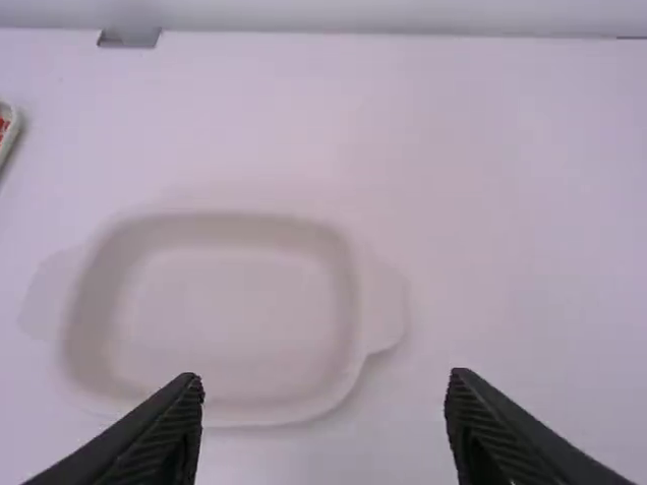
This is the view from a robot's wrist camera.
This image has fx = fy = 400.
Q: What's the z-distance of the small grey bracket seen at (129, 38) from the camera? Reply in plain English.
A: Close to 44.9 cm.
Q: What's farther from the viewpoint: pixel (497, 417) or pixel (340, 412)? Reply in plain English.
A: Pixel (340, 412), it's more distant.
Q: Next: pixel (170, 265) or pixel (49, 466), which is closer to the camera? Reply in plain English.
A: Pixel (49, 466) is nearer the lens.
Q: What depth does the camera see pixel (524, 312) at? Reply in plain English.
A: Its depth is about 28.8 cm.
